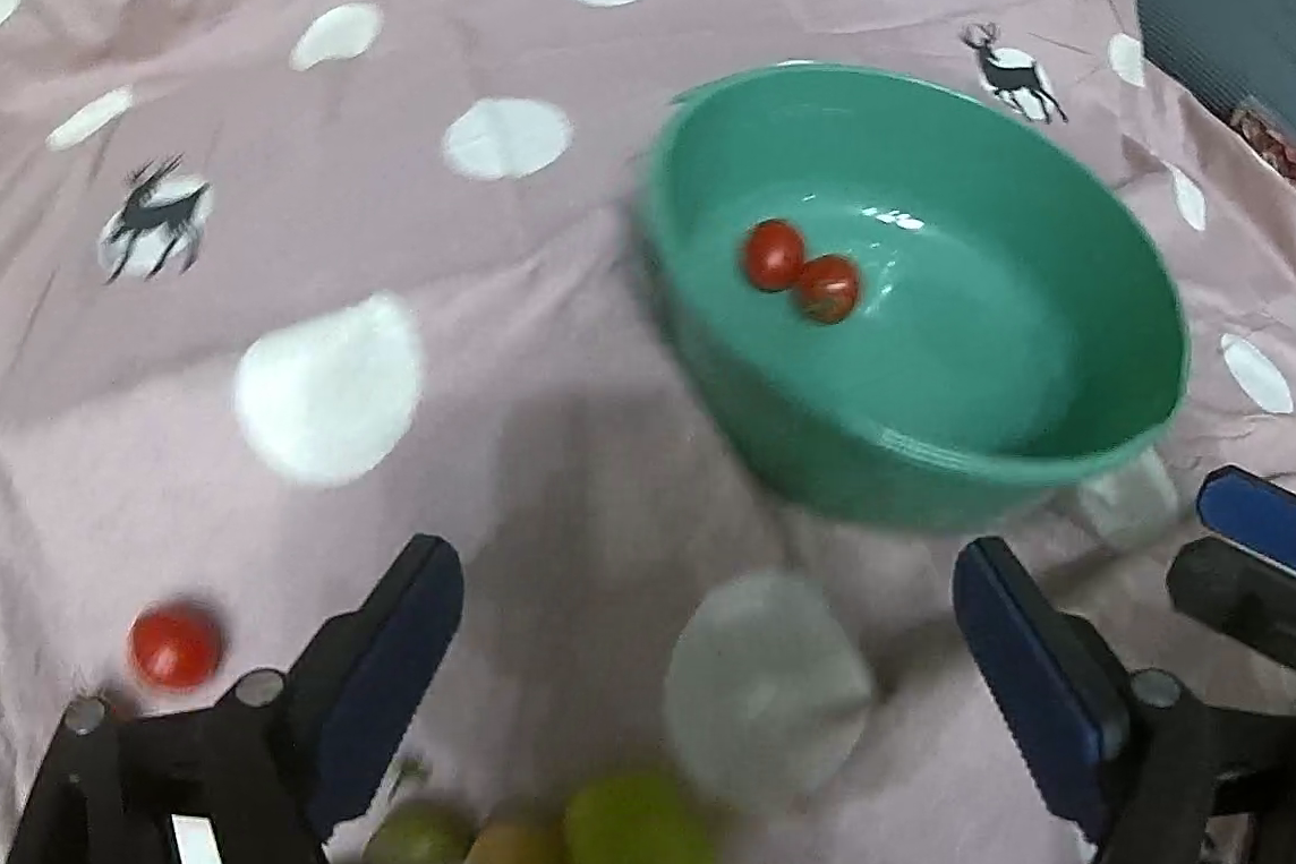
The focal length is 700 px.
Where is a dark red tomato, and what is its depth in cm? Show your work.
Location: (773, 249)
Edges: (773, 219), (773, 291)
Size in the image = 291 - 219 = 72 px
Actual size: about 3.1 cm
Depth = focal length * actual size / size in the image = 700 * 3.1 / 72 = 30.1 cm
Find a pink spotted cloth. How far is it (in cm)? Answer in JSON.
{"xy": [346, 60], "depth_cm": 37.1}
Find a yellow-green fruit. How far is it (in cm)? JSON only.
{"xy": [641, 853], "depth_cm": 13.4}
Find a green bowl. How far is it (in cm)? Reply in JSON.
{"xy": [1006, 361], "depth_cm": 29.5}
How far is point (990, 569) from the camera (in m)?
0.10
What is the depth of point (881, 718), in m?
0.16
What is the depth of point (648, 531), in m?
0.20
